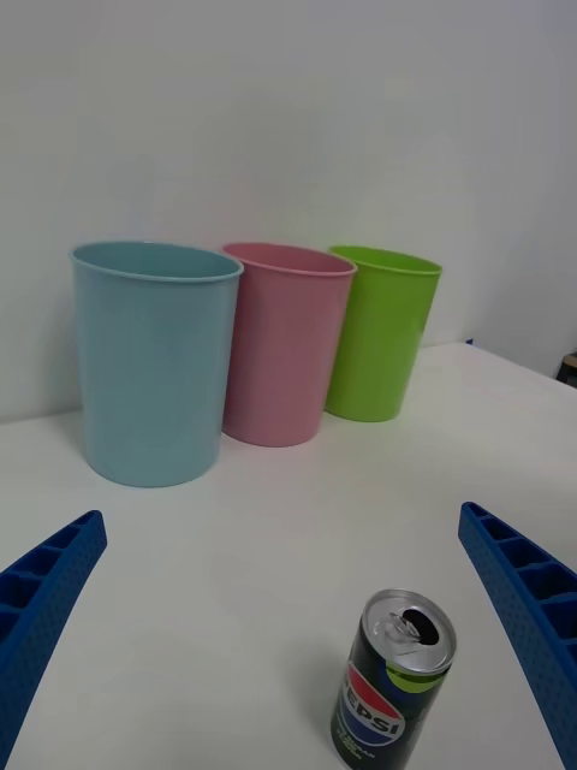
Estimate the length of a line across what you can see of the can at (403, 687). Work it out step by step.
Actual size ≈ 5.0 cm
Opposite edges: (346, 669), (436, 698)
Size in the image = √((436 − 346)² + (698 − 669)²) = 95 px
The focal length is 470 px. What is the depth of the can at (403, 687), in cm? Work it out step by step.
Distance = focal length × actual size ÷ size in the image = 470 × 5.0 ÷ 95 = 24.7 cm
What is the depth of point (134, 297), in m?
0.397
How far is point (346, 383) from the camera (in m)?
0.662
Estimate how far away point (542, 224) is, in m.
1.070
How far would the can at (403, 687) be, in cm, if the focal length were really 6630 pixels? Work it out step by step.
Distance = focal length × actual size ÷ size in the image = 6630 × 5.0 ÷ 95 = 348.9 cm
